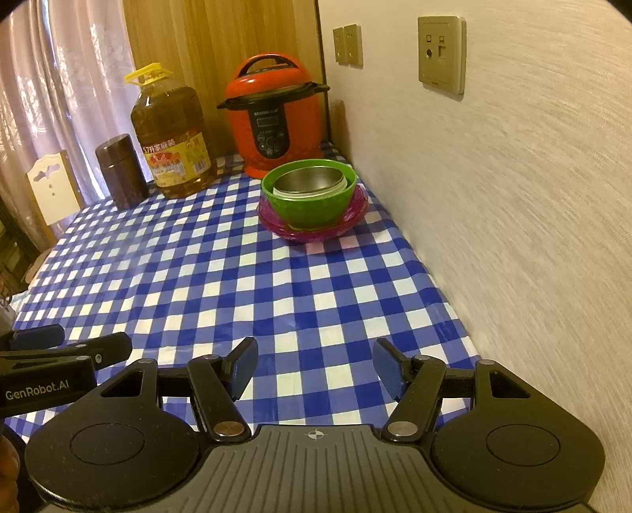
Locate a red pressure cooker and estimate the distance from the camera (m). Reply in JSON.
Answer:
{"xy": [275, 115], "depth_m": 0.539}

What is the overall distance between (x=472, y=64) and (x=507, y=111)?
0.063 meters

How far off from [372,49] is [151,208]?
61.7 cm

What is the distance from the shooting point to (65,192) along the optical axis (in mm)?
1159

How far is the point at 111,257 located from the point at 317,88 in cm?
58.3

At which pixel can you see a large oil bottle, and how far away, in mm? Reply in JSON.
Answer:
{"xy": [170, 134], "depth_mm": 557}

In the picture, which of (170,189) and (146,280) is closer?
(146,280)

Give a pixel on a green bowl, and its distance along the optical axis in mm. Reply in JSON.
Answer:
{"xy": [312, 205], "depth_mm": 409}

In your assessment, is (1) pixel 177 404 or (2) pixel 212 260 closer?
(1) pixel 177 404

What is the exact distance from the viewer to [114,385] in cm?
6.7

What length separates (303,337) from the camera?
1.161 ft

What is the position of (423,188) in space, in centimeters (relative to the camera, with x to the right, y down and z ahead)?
(14.9, -11.7, 37.8)

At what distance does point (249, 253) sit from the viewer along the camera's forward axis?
48.3cm

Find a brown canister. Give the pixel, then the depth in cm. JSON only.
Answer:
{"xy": [121, 176], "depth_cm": 63.6}

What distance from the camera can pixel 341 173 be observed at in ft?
1.504

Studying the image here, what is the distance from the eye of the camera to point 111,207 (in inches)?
28.17

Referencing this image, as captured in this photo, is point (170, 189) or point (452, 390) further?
point (170, 189)

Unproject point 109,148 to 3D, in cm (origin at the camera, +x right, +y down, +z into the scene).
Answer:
(-52.9, -32.5, 57.9)

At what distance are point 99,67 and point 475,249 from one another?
6.239ft

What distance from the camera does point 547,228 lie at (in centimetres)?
17.7

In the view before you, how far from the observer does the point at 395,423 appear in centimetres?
6.0

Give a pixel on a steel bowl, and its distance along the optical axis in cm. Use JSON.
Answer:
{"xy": [308, 180], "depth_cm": 48.7}
